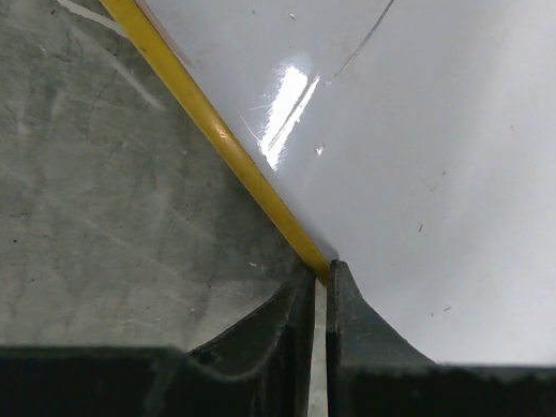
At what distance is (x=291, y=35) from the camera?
0.369 ft

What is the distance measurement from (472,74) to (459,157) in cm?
2.7

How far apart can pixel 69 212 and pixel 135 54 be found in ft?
0.139

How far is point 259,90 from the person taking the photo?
0.385 feet

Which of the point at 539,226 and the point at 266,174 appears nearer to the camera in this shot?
the point at 266,174

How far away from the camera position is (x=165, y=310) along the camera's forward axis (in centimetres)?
14.2

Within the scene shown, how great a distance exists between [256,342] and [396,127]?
7.9 cm

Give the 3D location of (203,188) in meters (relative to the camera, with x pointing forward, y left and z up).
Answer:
(0.127, 0.019, 0.005)

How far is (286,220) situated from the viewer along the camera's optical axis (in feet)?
0.449

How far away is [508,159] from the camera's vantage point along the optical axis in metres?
0.151

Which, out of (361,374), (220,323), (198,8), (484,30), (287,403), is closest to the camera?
(361,374)

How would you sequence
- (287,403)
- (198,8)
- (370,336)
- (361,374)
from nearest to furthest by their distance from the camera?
(361,374), (287,403), (370,336), (198,8)

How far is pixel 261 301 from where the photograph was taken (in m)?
0.151

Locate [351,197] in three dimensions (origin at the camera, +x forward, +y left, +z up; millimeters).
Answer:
(141, -23, 3)

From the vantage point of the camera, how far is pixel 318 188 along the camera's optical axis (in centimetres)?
13.6

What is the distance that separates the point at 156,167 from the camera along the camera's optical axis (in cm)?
12.1

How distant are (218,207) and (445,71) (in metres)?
0.075

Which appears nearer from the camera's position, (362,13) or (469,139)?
(362,13)

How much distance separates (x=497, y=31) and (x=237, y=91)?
0.077m

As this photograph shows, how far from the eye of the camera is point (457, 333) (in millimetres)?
190

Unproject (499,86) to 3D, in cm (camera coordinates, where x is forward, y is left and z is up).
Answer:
(13.5, -6.8, 3.8)

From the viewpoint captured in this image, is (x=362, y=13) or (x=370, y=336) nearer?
(x=370, y=336)

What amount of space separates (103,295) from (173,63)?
0.218ft
